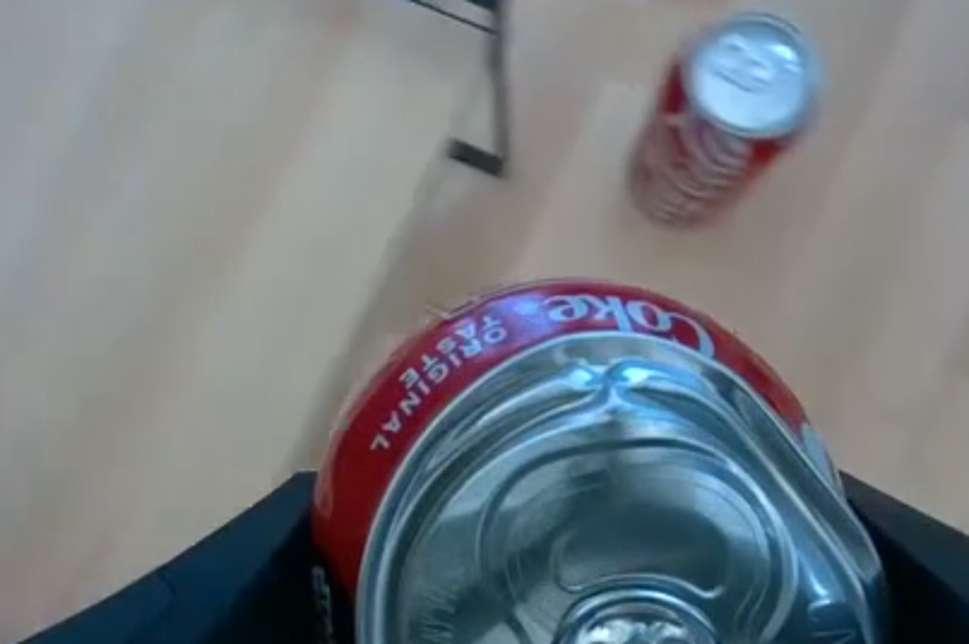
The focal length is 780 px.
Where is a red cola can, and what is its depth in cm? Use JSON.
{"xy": [734, 109], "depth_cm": 31.7}
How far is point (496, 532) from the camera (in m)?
0.074
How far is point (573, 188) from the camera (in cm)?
44.5
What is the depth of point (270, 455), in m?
0.288
